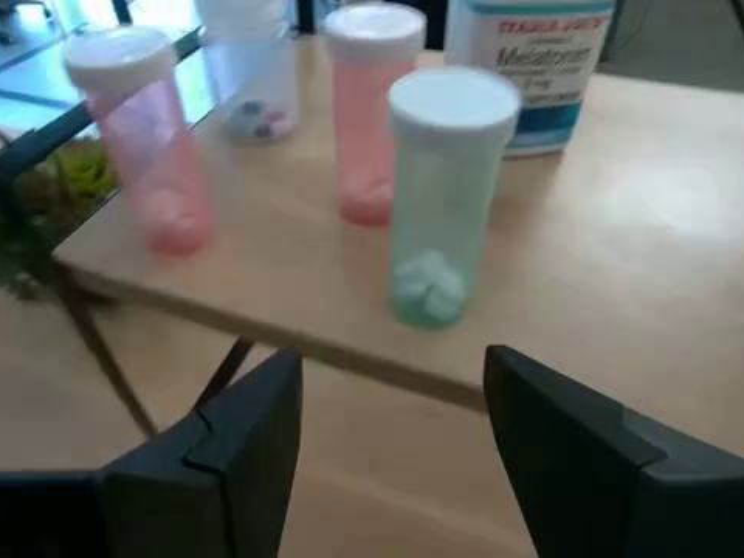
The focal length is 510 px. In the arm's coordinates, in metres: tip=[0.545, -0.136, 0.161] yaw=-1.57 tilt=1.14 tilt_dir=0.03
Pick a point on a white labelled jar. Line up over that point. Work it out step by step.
White labelled jar: pixel (529, 62)
Spot straight below the gripper: (403, 410)
Gap right in the image ≈ 0.048 m
Gap up in the image ≈ 0.104 m
Image right, in the arm's axes = (cos(yaw), sin(yaw)) = (cos(-1.57), sin(-1.57)) = (0.001, -1.000)
Image up, in the arm's axes = (-sin(yaw), cos(yaw)) = (1.000, 0.001)
Move = gap right * image right + gap up * image up = 0.048 * (0.001, -1.000) + 0.104 * (1.000, 0.001) = (0.104, -0.048) m
Goal = tip + move = (0.545, -0.136) + (0.104, -0.048) = (0.649, -0.184) m
Length of the move = sqrt(0.104^2 + (-0.048)^2) = 0.115 m
Already lined up (within 0.02 m)? 0.115 >= 0.02, so no
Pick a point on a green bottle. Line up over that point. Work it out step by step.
Green bottle: pixel (445, 202)
Spot straight below the gripper: (403, 410)
Gap right in the image ≈ 0.011 m
Gap up in the image ≈ 0.028 m
Image right, in the arm's axes = (cos(yaw), sin(yaw)) = (cos(-1.57), sin(-1.57)) = (0.001, -1.000)
Image up, in the arm's axes = (-sin(yaw), cos(yaw)) = (1.000, 0.001)
Move = gap right * image right + gap up * image up = 0.011 * (0.001, -1.000) + 0.028 * (1.000, 0.001) = (0.028, -0.011) m
Goal = tip + move = (0.545, -0.136) + (0.028, -0.011) = (0.573, -0.147) m
Length of the move = sqrt(0.028^2 + (-0.011)^2) = 0.030 m
Already lined up (within 0.02 m)? 0.030 >= 0.02, so no
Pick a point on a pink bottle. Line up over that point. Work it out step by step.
Pink bottle: pixel (146, 148)
Spot straight below the gripper: (403, 410)
Gap right in the image ≈ -0.067 m
Gap up in the image ≈ 0.059 m
Image right, in the arm's axes = (cos(yaw), sin(yaw)) = (cos(-1.57), sin(-1.57)) = (0.001, -1.000)
Image up, in the arm's axes = (-sin(yaw), cos(yaw)) = (1.000, 0.001)
Move = gap right * image right + gap up * image up = -0.067 * (0.001, -1.000) + 0.059 * (1.000, 0.001) = (0.059, 0.067) m
Goal = tip + move = (0.545, -0.136) + (0.059, 0.067) = (0.604, -0.069) m
Length of the move = sqrt(0.059^2 + 0.067^2) = 0.089 m
Already lined up (within 0.02 m)? 0.089 >= 0.02, so no
